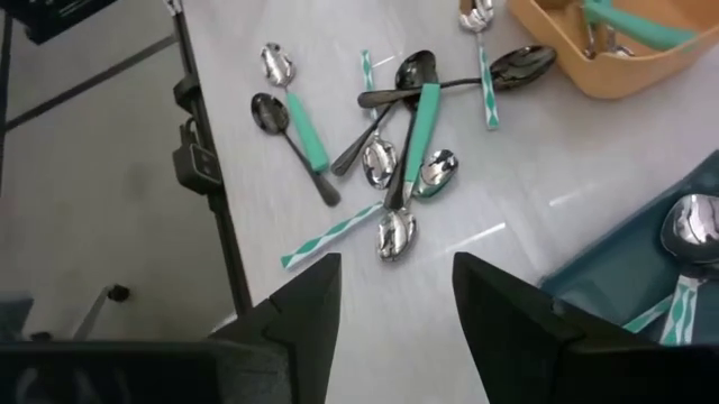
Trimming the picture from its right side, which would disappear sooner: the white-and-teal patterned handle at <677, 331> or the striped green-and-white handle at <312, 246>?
The white-and-teal patterned handle
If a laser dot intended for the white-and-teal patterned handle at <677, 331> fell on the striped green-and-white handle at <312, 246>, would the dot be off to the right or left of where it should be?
Left
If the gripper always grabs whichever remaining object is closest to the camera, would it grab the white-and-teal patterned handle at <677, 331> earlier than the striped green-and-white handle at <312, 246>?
Yes
